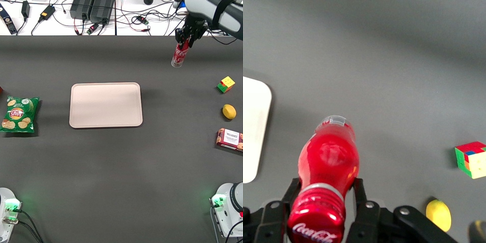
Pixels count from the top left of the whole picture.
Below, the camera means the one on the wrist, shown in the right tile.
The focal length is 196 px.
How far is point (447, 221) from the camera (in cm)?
46.5
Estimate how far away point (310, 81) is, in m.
0.448
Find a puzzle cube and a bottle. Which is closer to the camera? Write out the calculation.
Puzzle cube: at (475, 159), depth: about 41.9 cm
Bottle: at (327, 169), depth: about 12.8 cm
Comparison: 12.8 < 41.9
Answer: bottle
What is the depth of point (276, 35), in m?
0.429
